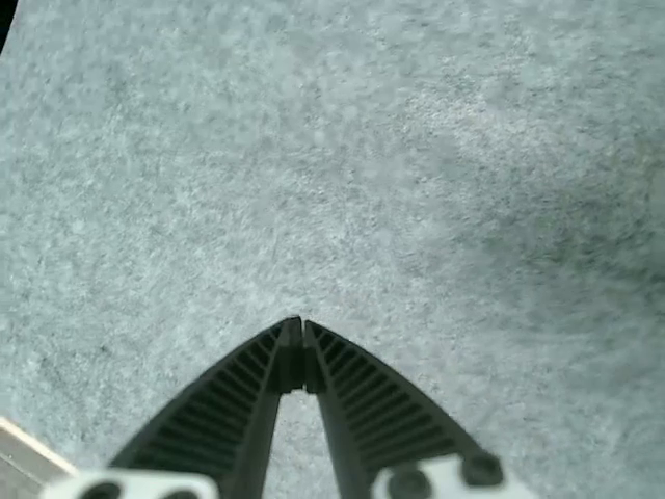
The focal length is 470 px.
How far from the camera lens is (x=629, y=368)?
8.65 inches

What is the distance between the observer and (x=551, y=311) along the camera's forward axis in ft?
0.75

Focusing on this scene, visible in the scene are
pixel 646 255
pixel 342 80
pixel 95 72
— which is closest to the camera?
pixel 646 255

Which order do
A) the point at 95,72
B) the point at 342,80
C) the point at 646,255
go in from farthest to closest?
the point at 95,72
the point at 342,80
the point at 646,255

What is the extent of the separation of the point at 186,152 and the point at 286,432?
0.17 meters

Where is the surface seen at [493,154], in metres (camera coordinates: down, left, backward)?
(-0.049, -0.082, -0.237)

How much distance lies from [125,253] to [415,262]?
0.17 metres

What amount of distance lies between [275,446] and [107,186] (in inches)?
7.33

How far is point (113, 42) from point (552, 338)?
11.97 inches

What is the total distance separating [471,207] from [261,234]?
0.379 feet

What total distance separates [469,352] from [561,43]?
15.9cm

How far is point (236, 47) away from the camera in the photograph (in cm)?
27.3

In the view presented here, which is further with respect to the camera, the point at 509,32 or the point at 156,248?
the point at 156,248

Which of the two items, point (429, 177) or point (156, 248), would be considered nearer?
point (429, 177)

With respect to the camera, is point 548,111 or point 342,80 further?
point 342,80

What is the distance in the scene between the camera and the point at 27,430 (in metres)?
0.30

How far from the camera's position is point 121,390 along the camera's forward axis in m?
0.29

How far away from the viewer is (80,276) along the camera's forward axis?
0.29 m

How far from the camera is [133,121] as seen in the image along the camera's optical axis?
28.9 cm

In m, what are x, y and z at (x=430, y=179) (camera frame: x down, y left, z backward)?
(-0.037, -0.052, -0.244)

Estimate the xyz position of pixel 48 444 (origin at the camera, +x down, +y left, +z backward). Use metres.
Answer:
(0.122, 0.179, -0.297)

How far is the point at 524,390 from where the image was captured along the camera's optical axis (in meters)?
0.23

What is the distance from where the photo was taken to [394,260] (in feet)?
0.81
